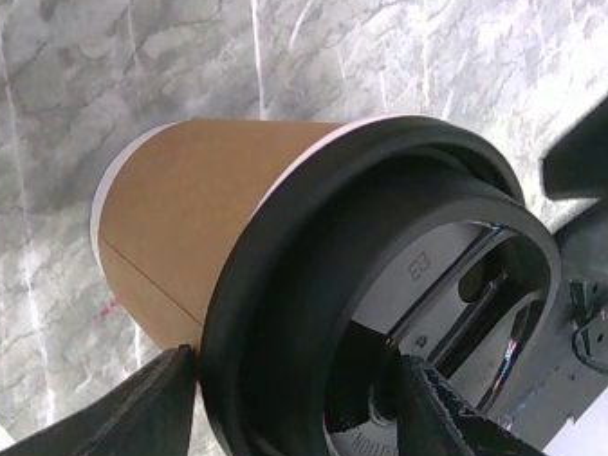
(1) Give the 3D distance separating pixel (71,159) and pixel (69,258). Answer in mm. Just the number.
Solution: 29
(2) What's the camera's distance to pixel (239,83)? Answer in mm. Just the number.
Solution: 225
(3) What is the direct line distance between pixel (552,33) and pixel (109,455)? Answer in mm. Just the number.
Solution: 289
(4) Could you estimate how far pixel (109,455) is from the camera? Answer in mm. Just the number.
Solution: 89
